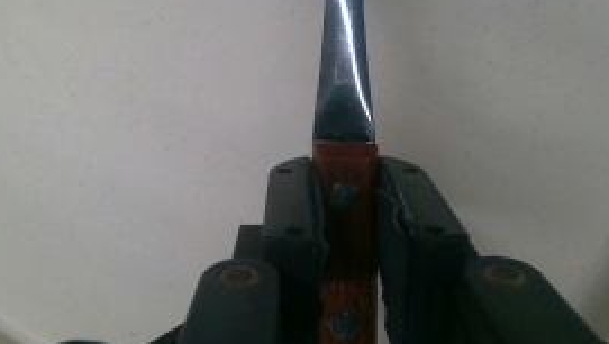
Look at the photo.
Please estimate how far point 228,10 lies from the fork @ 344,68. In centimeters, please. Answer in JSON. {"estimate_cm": 6.1}
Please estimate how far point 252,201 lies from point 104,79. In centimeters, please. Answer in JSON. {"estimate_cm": 6.2}
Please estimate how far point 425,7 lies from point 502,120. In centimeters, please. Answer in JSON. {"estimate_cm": 3.4}
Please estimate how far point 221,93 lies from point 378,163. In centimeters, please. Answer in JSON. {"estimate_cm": 6.1}
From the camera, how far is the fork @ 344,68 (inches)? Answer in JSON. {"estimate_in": 3.6}
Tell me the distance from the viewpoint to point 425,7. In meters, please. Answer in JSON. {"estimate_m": 0.122}
